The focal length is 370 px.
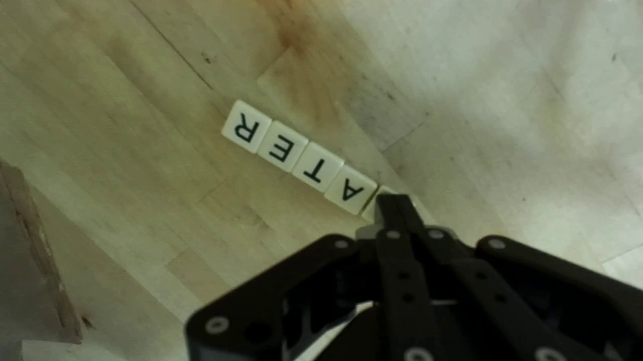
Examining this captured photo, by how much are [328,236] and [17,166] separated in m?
0.190

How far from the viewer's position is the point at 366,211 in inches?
6.96

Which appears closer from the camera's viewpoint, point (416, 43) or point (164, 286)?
point (416, 43)

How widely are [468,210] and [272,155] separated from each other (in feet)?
0.310

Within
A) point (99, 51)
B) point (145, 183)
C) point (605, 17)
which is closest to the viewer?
point (605, 17)

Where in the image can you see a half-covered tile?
(370, 208)

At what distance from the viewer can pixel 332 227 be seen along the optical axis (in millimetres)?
187

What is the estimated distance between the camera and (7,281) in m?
0.229

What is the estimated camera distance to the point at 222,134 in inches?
6.94

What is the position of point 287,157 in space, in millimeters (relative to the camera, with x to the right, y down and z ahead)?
(-17, -11, 171)

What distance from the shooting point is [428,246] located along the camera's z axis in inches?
4.77

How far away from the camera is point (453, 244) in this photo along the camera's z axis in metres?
0.122

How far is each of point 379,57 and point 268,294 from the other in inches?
4.13

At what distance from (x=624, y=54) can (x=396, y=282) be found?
0.126 m

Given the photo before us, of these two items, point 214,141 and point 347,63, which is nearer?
point 347,63

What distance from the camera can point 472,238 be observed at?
176mm

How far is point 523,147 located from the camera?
0.512ft

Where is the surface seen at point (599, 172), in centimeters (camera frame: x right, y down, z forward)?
(11.5, -0.4, 15.5)
